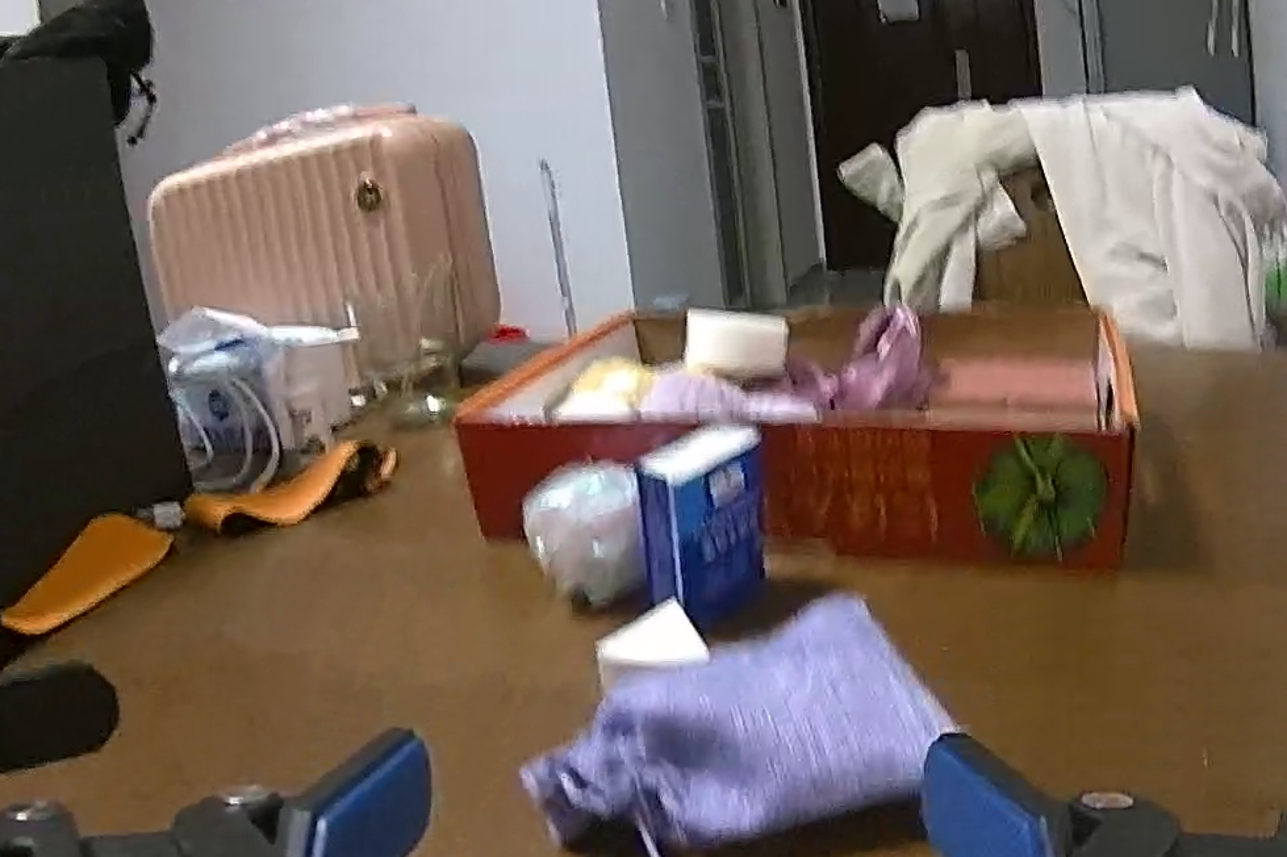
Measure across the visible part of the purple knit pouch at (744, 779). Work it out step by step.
Physical span ~ 10.0 cm
Opposite edges: (650, 856), (899, 656)
Apparent span = sqrt((899 - 650)**2 + (856 - 656)**2) = 319 px
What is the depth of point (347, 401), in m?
0.761
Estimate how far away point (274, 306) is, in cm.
80.2
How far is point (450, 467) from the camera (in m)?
0.637
